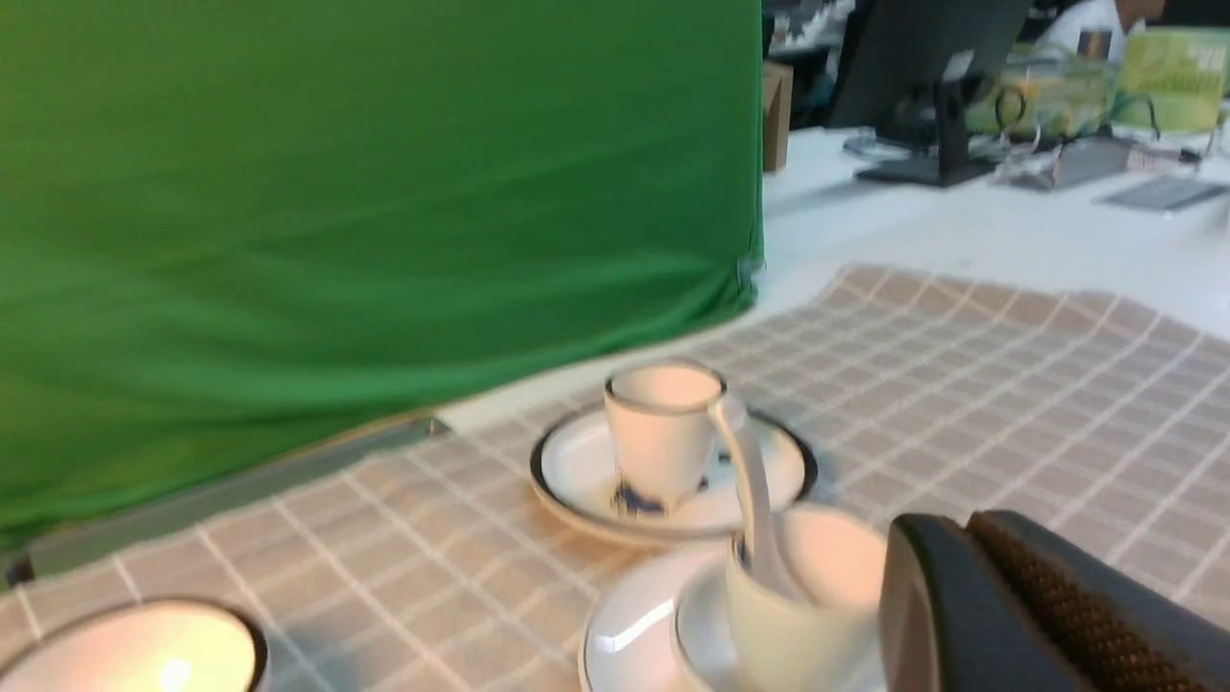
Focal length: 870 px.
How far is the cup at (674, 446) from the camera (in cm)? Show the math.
True size ≈ 9.3 cm
Opposite edges: (659, 362), (684, 501)
Size in the image = √((684 - 659)² + (501 - 362)²) = 141 px
Depth = focal length · true size / size in the image = 870 · 9.3 / 141 = 57.4 cm
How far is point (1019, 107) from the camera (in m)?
1.836
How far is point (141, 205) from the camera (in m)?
0.536
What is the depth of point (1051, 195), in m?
1.424
